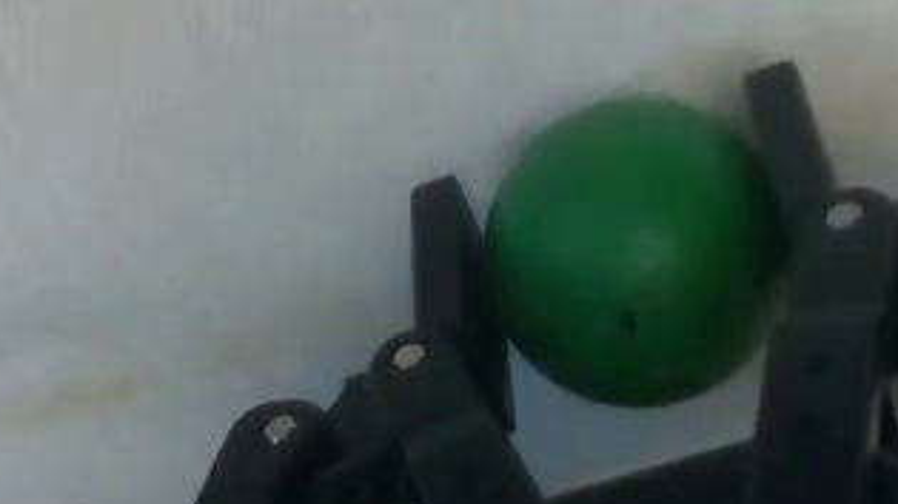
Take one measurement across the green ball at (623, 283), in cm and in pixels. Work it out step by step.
True size ≈ 4.2 cm
Opposite edges: (593, 400), (671, 100)
Size in the image = sqrt((671 - 593)^2 + (400 - 100)^2) = 310 px
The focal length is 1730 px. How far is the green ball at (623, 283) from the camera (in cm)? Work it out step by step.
Distance from the camera = focal length * true size / size in the image = 1730 * 4.2 / 310 = 23.4 cm
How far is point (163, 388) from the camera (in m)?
0.292
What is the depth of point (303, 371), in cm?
28.7
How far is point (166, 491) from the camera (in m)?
0.303
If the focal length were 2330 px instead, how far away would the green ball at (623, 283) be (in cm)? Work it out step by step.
Distance from the camera = focal length * true size / size in the image = 2330 * 4.2 / 310 = 31.6 cm
